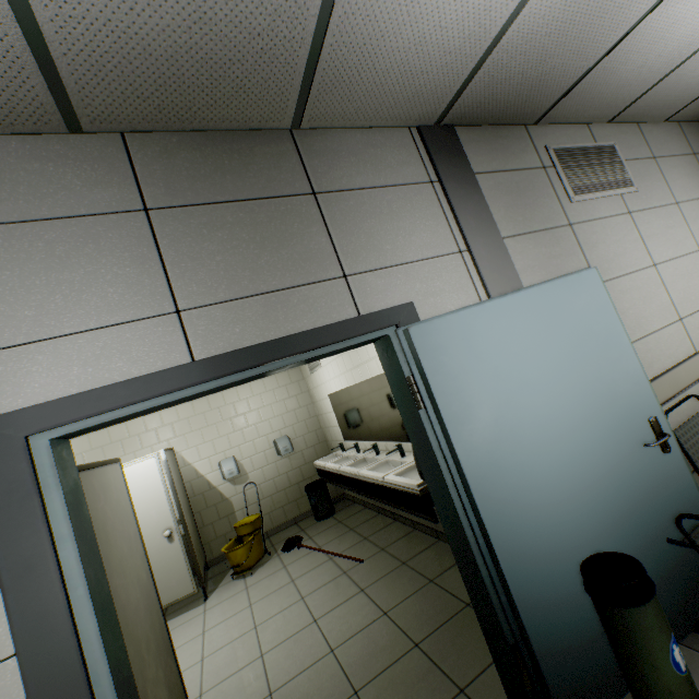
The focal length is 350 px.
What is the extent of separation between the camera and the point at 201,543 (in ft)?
18.0

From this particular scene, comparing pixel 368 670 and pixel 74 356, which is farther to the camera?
pixel 368 670

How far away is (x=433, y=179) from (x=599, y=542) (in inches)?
88.9

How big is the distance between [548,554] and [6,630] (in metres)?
2.16

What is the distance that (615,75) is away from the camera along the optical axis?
2490 mm

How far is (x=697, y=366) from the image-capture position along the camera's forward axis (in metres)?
2.70

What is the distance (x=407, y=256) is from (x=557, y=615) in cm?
195

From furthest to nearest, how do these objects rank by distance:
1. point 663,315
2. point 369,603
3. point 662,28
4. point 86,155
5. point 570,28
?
point 369,603 > point 663,315 > point 662,28 > point 570,28 > point 86,155

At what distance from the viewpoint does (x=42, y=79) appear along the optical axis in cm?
126

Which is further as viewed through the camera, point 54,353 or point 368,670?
point 368,670

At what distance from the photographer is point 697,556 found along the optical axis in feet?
6.50

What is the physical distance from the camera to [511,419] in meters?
1.83

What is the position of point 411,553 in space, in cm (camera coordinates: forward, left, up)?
(374, -66, -218)

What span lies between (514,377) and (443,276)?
27.3 inches

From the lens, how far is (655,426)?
6.82 feet

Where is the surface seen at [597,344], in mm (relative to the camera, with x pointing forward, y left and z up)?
(2107, -1498, 30)

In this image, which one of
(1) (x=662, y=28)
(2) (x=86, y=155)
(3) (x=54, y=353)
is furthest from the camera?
(1) (x=662, y=28)

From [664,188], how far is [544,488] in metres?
3.30

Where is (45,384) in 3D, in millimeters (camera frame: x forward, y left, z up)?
(1274, 1109, -129)

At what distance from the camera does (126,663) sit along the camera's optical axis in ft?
4.23

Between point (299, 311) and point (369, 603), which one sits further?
point (369, 603)

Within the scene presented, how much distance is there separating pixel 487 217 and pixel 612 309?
3.19 feet

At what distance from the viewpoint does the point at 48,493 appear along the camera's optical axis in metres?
1.21
